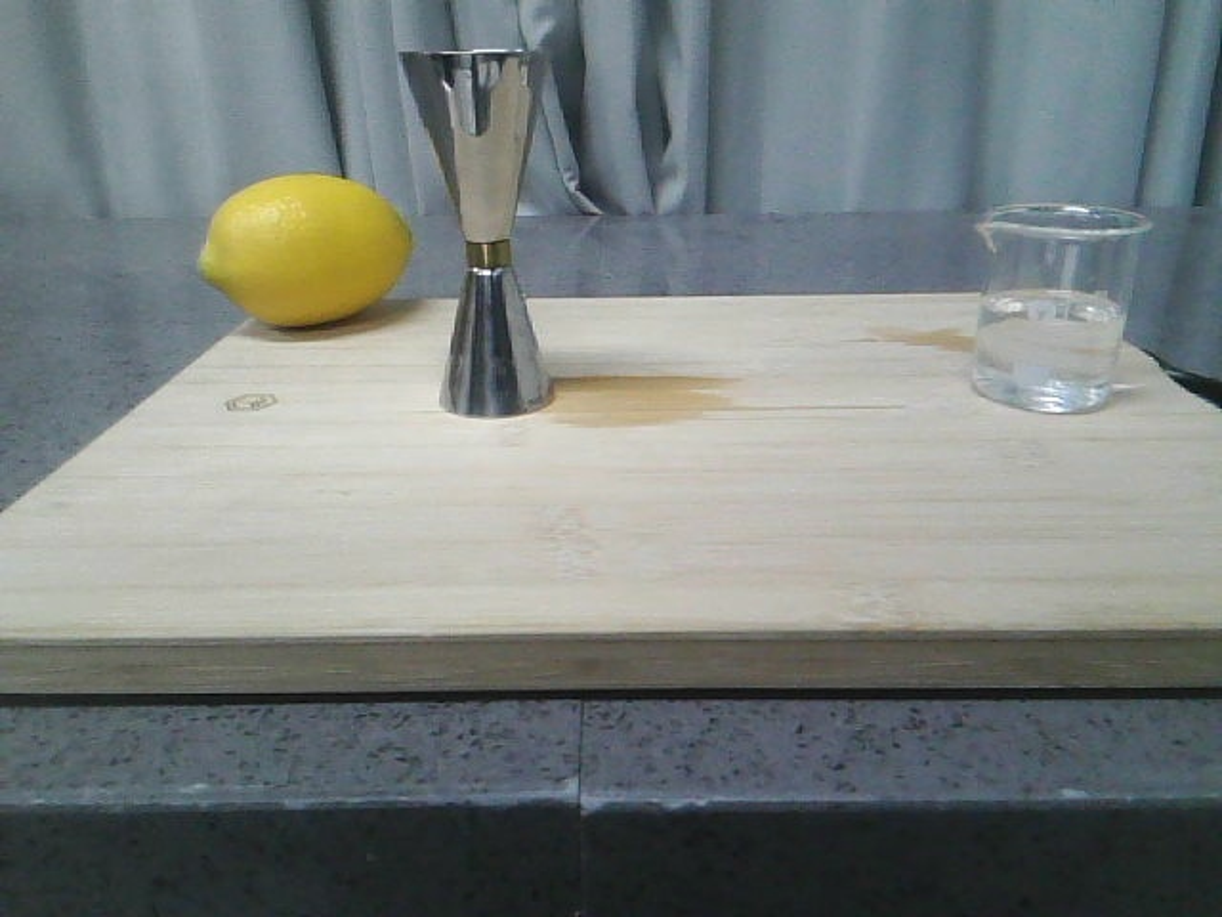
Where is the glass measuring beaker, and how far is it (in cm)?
(1049, 329), 30.0 cm
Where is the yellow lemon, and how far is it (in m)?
(293, 251), 0.377 m
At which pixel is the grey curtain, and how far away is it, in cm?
(634, 107), 73.9 cm
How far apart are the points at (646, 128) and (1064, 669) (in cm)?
63.5
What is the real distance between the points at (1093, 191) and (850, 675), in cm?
69.0
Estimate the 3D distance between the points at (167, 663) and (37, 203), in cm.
70.8
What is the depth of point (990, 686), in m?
0.206
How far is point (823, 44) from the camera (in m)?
0.748
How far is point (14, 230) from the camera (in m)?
0.765
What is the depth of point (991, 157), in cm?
77.5
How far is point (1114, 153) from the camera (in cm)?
73.9
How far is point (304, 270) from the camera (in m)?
0.378
